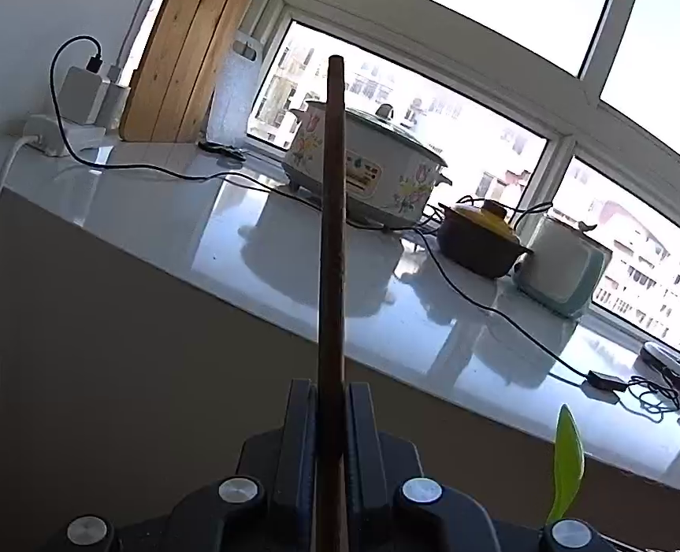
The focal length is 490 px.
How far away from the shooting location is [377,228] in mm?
770

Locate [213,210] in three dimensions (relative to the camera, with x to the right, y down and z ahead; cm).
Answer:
(-12.1, -6.3, 45.3)

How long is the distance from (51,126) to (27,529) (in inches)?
15.10

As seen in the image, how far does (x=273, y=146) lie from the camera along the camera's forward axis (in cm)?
102.3

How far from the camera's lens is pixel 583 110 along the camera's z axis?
0.92 m

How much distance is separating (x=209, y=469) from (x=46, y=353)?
14.2 cm

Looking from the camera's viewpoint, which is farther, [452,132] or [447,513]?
[452,132]

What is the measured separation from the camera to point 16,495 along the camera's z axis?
1.096 feet

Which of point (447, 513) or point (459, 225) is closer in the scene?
point (447, 513)

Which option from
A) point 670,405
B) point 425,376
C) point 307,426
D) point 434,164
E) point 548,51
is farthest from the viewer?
point 548,51

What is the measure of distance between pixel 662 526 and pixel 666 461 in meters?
0.06

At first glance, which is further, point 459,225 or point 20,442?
point 459,225

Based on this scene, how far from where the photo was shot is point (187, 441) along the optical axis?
0.990 ft

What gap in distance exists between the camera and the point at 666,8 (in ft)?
2.75

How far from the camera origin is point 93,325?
0.29 metres

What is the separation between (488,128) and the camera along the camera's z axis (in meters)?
0.98

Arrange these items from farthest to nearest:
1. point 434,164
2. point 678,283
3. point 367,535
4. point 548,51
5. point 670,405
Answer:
point 678,283 > point 548,51 > point 434,164 > point 670,405 > point 367,535

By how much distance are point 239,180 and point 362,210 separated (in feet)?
0.63

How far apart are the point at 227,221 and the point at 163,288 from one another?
172 millimetres

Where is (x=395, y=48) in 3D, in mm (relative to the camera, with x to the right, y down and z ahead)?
(116, -463, 910)

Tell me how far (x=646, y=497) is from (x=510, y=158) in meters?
0.83

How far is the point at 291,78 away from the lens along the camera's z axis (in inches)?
38.94

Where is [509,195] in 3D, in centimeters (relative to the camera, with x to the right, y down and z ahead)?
(37.3, -17.6, 101.7)
